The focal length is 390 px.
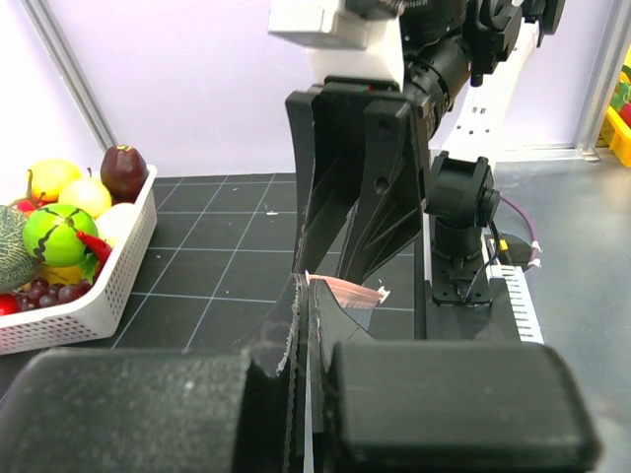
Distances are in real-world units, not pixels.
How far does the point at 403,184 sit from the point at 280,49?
1.889 feet

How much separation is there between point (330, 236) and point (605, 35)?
64.6 cm

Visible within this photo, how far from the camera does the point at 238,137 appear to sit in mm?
838

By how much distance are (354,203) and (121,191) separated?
1.643ft

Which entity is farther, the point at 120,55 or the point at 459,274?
the point at 120,55

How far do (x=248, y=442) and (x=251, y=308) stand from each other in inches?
20.03

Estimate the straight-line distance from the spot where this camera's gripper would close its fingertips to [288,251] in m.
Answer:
0.469

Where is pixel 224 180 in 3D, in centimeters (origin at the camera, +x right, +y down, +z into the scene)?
(-19.6, -12.3, 82.3)

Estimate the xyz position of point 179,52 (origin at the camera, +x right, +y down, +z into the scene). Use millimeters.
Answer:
(-264, -360, 743)

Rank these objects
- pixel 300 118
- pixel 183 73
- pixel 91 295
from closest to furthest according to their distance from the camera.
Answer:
pixel 300 118
pixel 91 295
pixel 183 73

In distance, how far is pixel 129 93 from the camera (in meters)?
0.822

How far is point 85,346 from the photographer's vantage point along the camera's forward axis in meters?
0.522

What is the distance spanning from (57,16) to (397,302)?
0.832 metres

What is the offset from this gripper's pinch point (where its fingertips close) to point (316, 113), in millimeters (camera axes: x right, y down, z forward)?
(4, -91, 76)

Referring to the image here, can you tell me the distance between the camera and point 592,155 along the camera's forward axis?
27.29 inches

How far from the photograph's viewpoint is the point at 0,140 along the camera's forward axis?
0.686 m

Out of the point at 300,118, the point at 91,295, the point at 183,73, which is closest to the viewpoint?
the point at 300,118

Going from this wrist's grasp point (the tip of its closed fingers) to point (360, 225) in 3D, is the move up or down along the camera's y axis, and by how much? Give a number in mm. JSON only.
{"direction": "up", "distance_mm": 26}

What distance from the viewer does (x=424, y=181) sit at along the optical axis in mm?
238

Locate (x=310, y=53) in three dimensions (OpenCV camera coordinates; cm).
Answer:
(-0.4, -10.6, 22.1)

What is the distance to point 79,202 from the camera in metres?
0.575

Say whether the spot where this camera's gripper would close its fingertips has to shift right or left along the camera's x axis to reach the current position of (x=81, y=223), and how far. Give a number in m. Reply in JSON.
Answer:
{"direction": "left", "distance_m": 0.290}

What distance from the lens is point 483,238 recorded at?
57.0cm

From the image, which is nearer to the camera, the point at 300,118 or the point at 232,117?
the point at 300,118

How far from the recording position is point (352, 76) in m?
0.218

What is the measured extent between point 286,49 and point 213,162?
0.312m

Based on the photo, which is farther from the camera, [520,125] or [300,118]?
[520,125]
